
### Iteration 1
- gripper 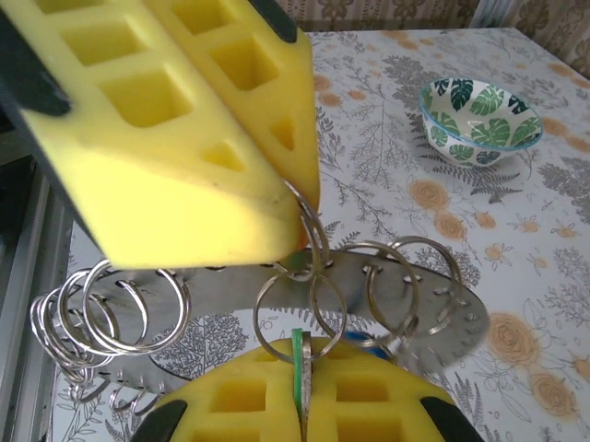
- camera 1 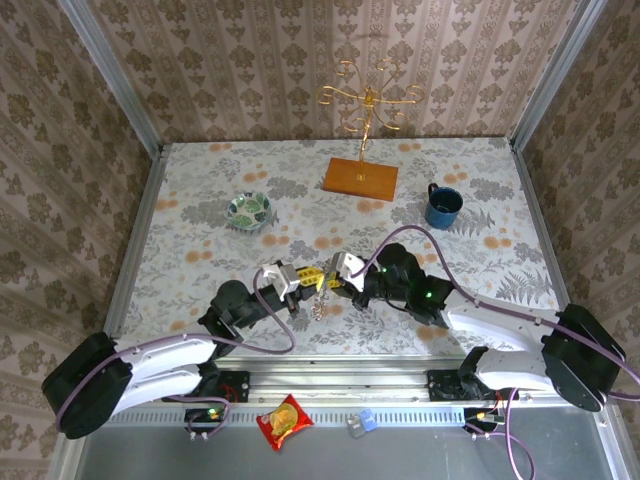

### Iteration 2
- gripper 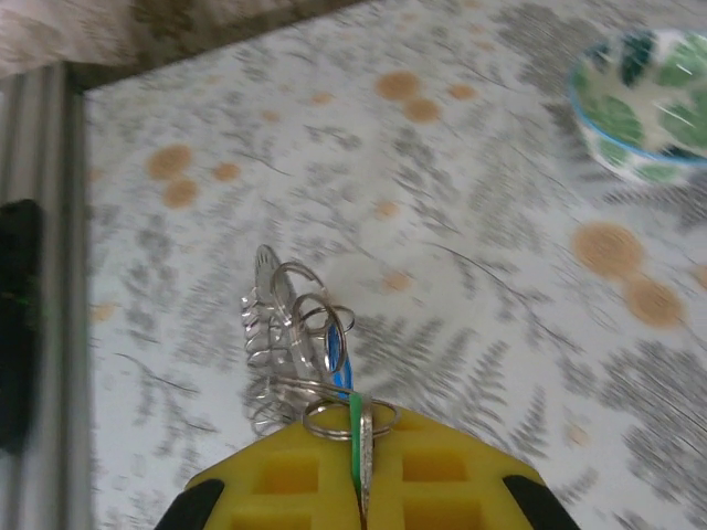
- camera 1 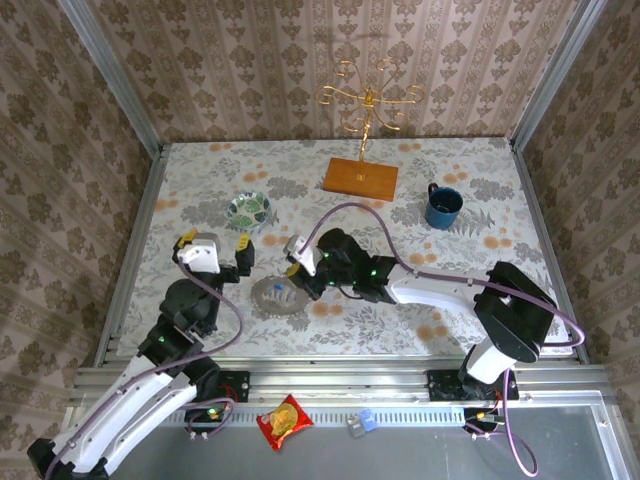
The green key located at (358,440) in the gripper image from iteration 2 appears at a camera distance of 74 mm.
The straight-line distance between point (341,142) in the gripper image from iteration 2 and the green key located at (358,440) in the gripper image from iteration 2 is 296 mm.
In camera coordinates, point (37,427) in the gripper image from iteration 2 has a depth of 244 mm.
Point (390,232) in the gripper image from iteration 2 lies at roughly 289 mm from the camera.
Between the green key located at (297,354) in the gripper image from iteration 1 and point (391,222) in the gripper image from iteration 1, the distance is 267 mm.
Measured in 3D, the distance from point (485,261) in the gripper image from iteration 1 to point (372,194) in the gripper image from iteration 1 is 115 mm.
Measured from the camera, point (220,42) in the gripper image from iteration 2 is 509 mm away.
